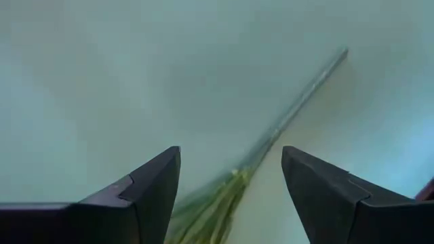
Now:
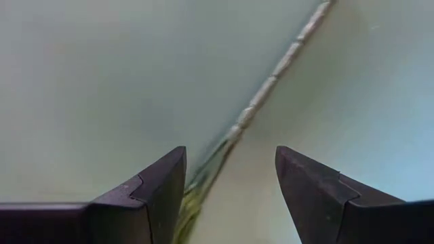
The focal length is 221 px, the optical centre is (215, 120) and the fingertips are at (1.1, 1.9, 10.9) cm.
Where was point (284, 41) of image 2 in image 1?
[307, 81]
